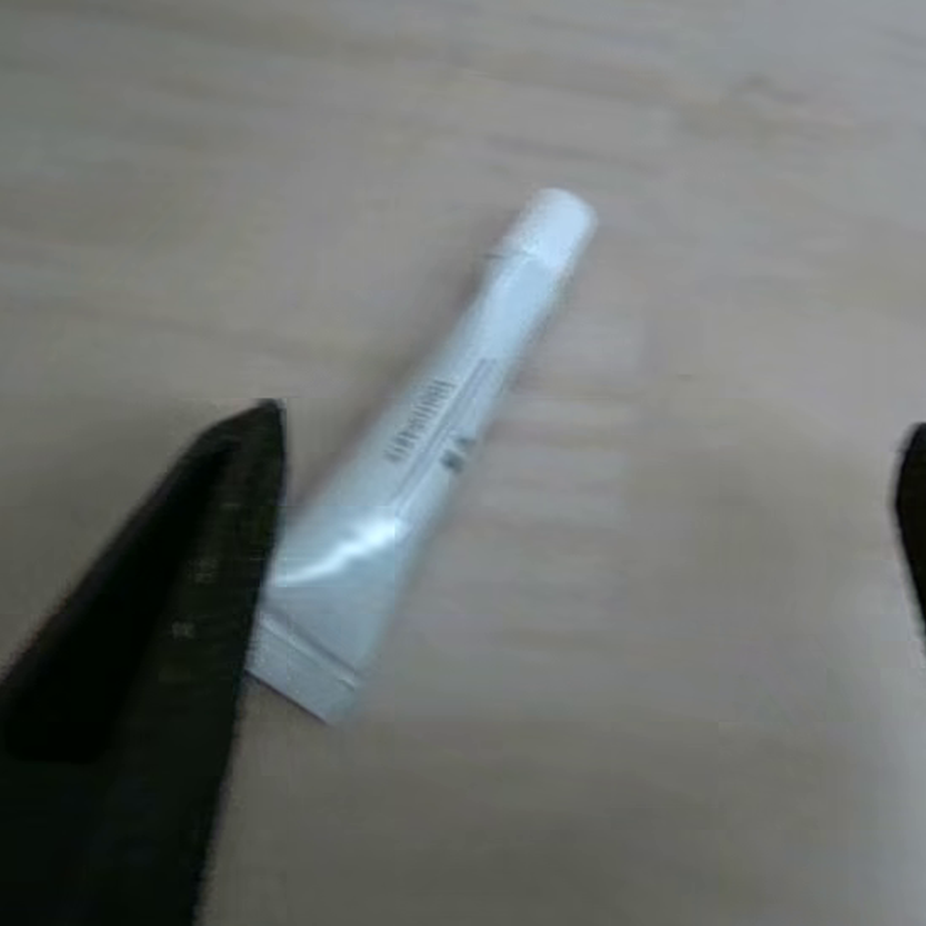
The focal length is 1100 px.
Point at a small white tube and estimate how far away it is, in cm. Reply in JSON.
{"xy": [356, 535], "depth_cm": 12.7}
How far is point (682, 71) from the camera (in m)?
0.167
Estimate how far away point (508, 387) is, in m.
0.144
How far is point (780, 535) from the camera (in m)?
0.143
